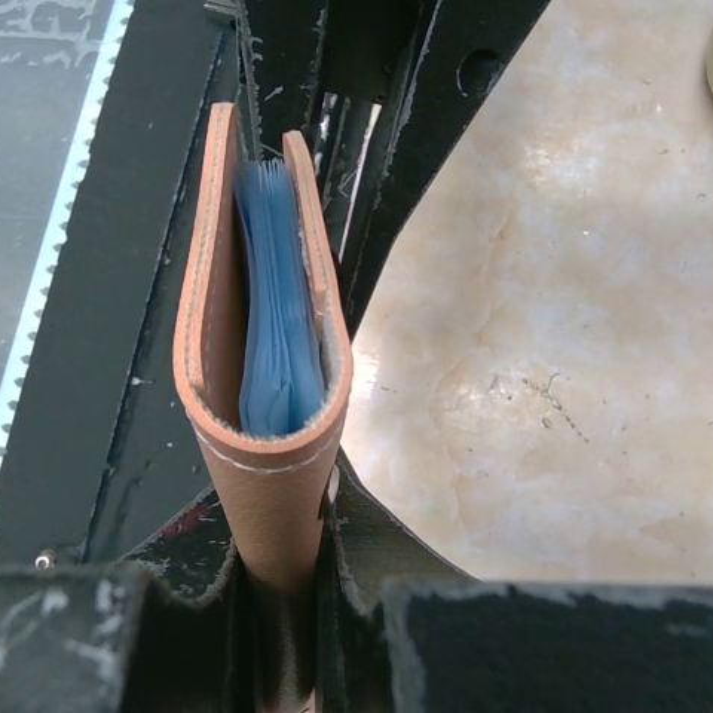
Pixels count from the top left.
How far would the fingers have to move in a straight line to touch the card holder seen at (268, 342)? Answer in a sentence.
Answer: The card holder seen at (268, 342) is located 6.7 cm from the end effector's fingertips.
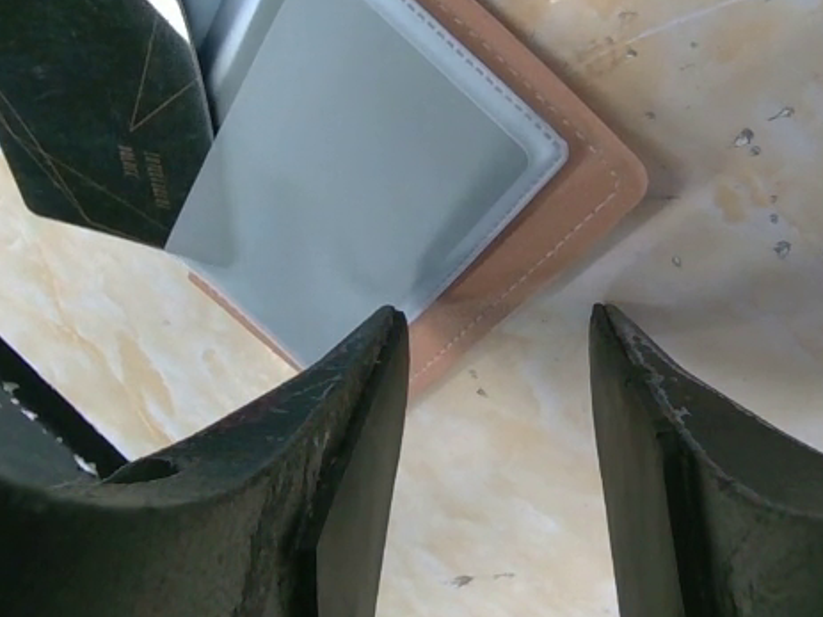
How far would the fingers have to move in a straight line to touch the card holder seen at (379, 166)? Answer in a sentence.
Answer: The card holder seen at (379, 166) is located 3.8 cm from the end effector's fingertips.
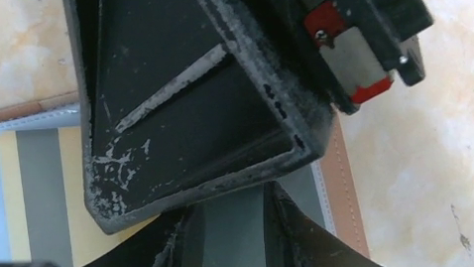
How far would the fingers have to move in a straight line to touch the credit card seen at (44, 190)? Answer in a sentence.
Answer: The credit card seen at (44, 190) is located 6.2 cm from the end effector's fingertips.
